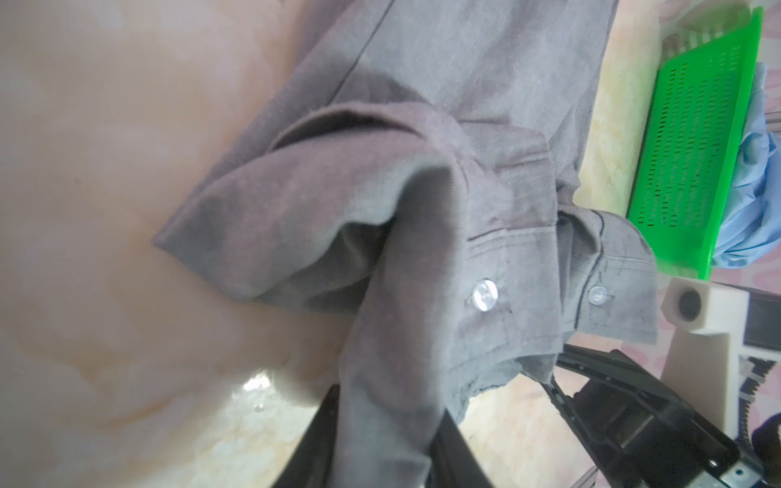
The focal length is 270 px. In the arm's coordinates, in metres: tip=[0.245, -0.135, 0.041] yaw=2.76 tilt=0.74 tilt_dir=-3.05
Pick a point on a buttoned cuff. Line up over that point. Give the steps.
Buttoned cuff: pixel (507, 253)
Spot straight below the gripper: (327, 357)
Offset right in the image ≈ 0.060 m
Offset up in the image ≈ 0.044 m
Image right, in the arm's axes = (cos(yaw), sin(yaw)) = (cos(2.76), sin(2.76)) = (-0.928, 0.372)
Image up, in the arm's axes = (-sin(yaw), cos(yaw)) = (-0.372, -0.928)
Move = offset right × image right + offset up × image up = 0.060 × (-0.928, 0.372) + 0.044 × (-0.372, -0.928) = (-0.072, -0.019) m
Goal = tip + move = (0.245, -0.135) + (-0.072, -0.019) = (0.173, -0.154) m
Distance to move = √((-0.072)² + (-0.019)²) = 0.074 m
Already lined up (within 0.02 m)? 0.074 ≥ 0.02, so no
